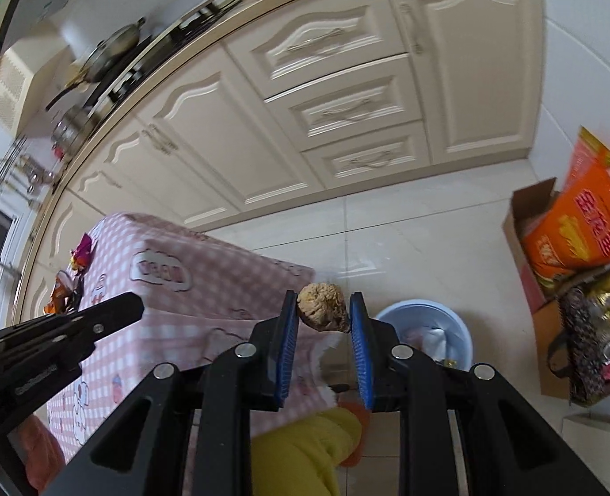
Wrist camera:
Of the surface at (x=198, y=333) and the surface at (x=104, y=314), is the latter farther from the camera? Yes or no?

No.

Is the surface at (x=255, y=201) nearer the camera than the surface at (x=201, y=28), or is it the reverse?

surface at (x=201, y=28)

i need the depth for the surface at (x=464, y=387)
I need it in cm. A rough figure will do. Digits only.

6

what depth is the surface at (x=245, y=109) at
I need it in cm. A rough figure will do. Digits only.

70

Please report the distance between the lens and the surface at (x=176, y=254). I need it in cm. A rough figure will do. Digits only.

33

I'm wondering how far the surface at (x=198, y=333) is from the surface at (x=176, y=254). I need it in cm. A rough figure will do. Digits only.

13

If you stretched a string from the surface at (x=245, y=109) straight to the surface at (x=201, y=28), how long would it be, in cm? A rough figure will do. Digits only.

37

